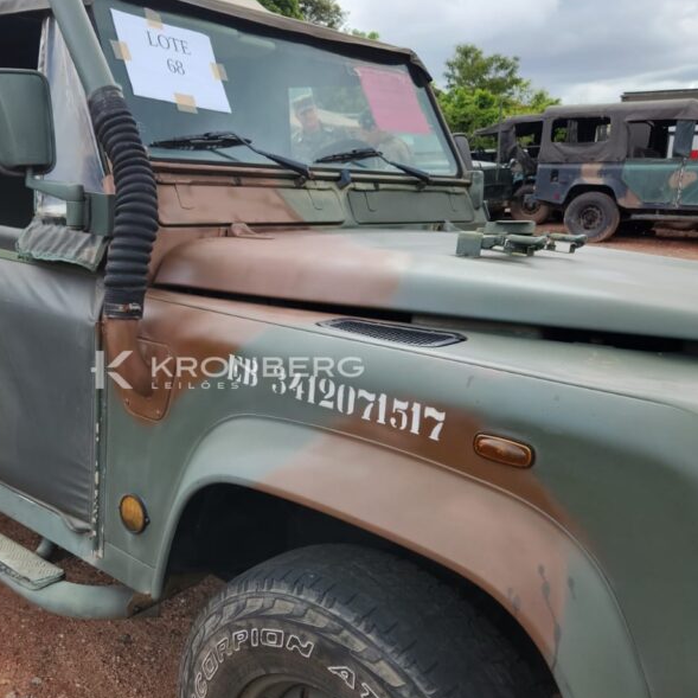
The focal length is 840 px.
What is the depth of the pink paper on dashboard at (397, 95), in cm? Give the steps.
Opposite edges: (355, 66), (429, 131)
True size ≈ 36.7 cm
Size in the image = √((429 − 355)² + (131 − 66)²) = 98 px
Depth = focal length × true size ÷ size in the image = 840 × 36.7 ÷ 98 = 314.6 cm
